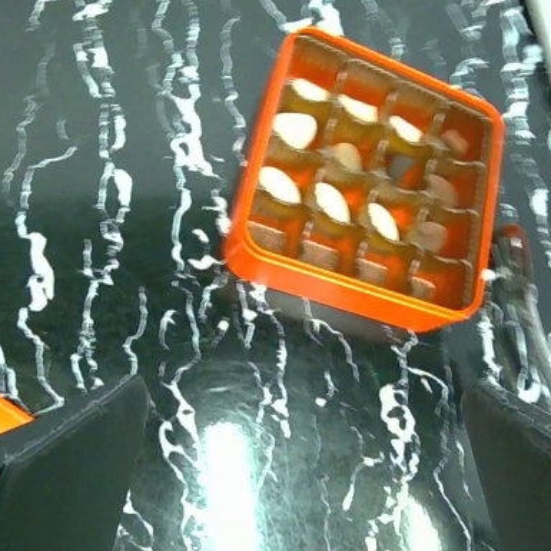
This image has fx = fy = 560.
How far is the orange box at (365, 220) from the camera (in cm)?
43.1
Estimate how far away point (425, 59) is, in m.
0.507
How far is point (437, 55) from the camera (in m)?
0.513
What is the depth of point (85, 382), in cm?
36.2
